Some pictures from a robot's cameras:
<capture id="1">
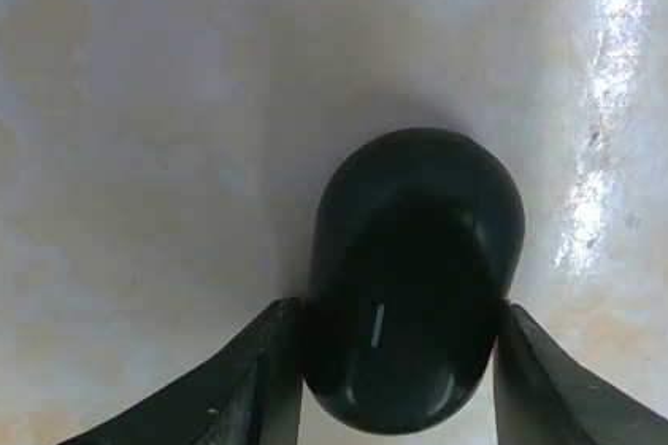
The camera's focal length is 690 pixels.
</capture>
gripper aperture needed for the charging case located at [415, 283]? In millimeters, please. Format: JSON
{"estimate_mm": 37}

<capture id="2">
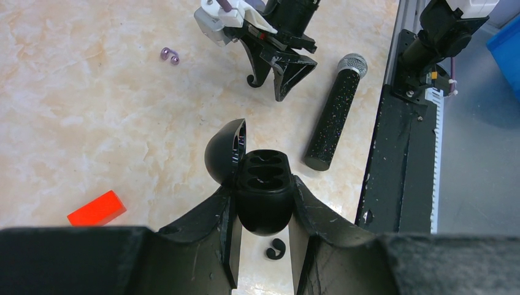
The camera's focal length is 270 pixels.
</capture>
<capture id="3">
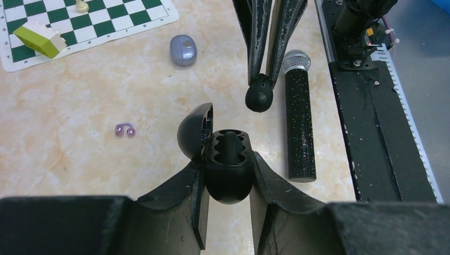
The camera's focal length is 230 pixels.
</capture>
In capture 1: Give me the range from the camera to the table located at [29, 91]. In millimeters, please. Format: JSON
{"estimate_mm": 122}

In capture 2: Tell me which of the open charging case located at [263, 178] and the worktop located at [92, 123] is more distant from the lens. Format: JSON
{"estimate": "worktop"}

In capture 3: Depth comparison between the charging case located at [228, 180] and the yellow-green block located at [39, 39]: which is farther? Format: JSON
{"estimate": "yellow-green block"}

